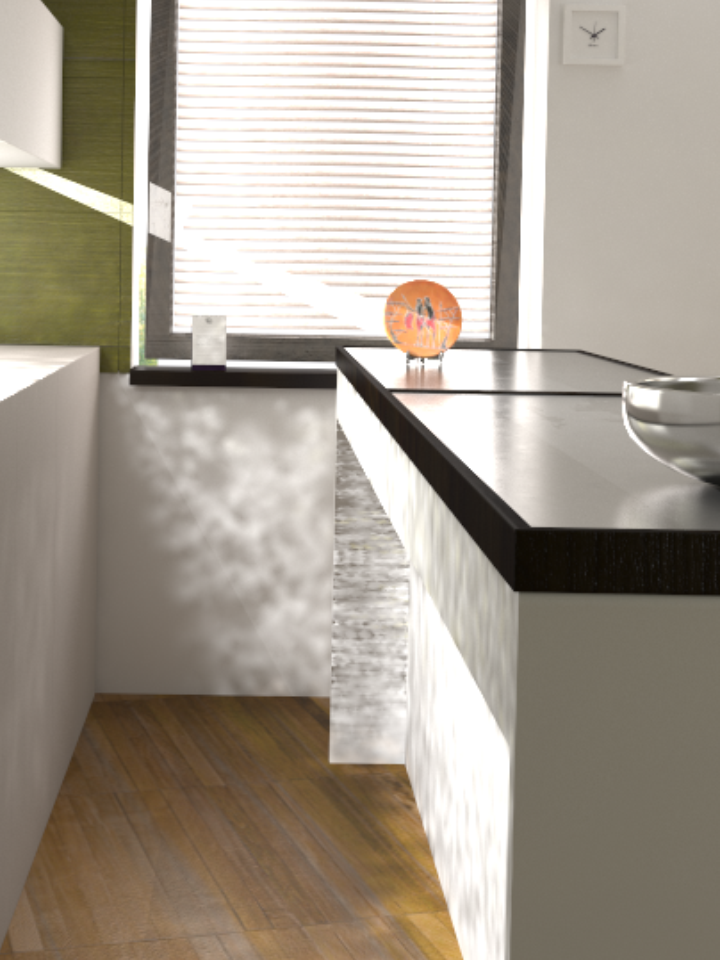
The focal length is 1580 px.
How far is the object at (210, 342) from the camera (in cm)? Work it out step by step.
Endpoints: (208, 314), (208, 369)
Physical size ≈ 17.0 cm
Size in the image = 369 - 314 = 55 px
Depth = focal length × physical size / size in the image = 1580 × 17.0 / 55 = 488.4 cm
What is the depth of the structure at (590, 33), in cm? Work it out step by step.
Endpoints: (593, 3), (593, 64)
Physical size ≈ 18.5 cm
Size in the image = 64 - 3 = 61 px
Depth = focal length × physical size / size in the image = 1580 × 18.5 / 61 = 479.2 cm
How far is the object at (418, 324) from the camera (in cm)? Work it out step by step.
Endpoints: (423, 279), (423, 359)
Physical size ≈ 18.2 cm
Size in the image = 359 - 279 = 80 px
Depth = focal length × physical size / size in the image = 1580 × 18.2 / 80 = 359.4 cm
